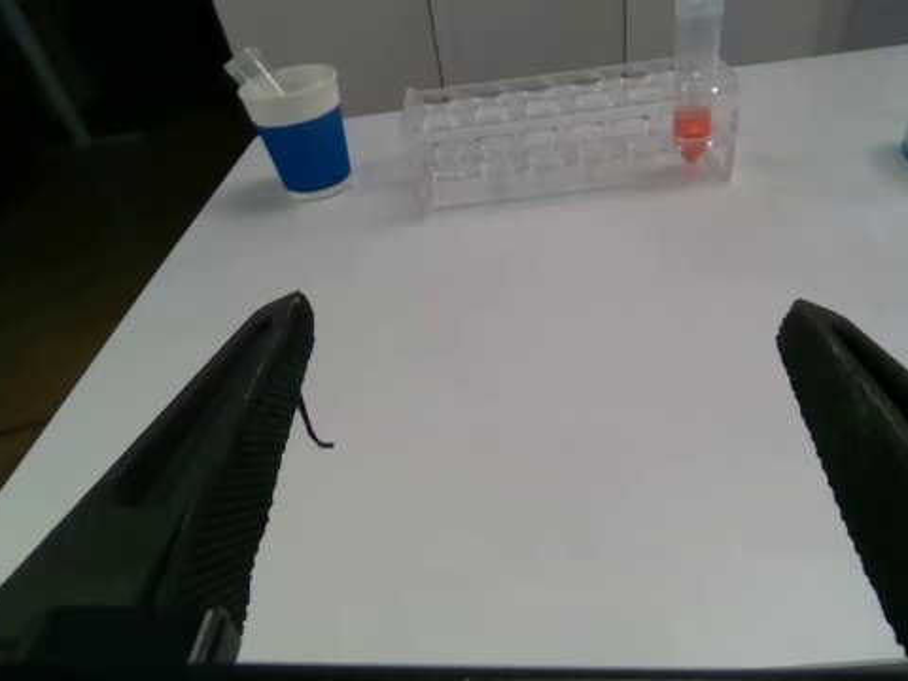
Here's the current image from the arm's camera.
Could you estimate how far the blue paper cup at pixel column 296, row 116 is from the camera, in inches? About 18.2in from the camera.
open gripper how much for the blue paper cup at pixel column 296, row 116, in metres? Around 0.063m, I'd say.
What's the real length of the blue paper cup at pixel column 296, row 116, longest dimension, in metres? Around 0.109m, longest side.
